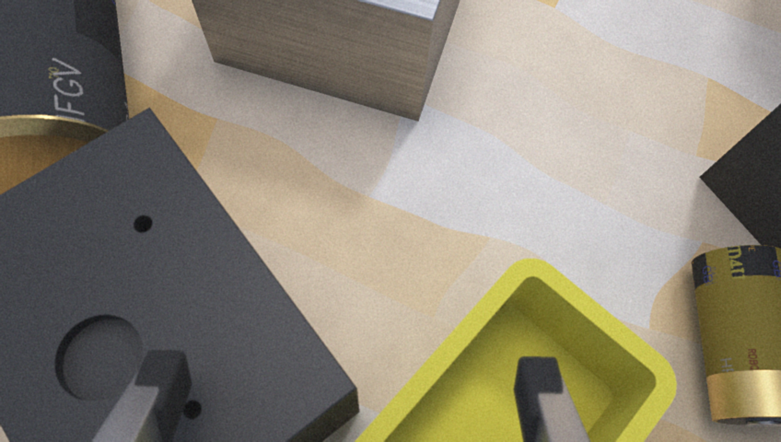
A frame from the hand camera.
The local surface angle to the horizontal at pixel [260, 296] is 0 deg.
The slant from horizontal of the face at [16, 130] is 47 deg.
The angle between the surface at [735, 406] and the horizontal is 59 deg.
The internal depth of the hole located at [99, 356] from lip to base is 0.5 cm.
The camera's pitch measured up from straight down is 22 deg.
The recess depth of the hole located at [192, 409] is 0.8 cm.
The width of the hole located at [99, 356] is 2.4 cm.
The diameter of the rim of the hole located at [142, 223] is 0.6 cm.
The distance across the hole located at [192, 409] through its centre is 0.5 cm.
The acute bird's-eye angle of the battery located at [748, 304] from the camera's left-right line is 87 deg.
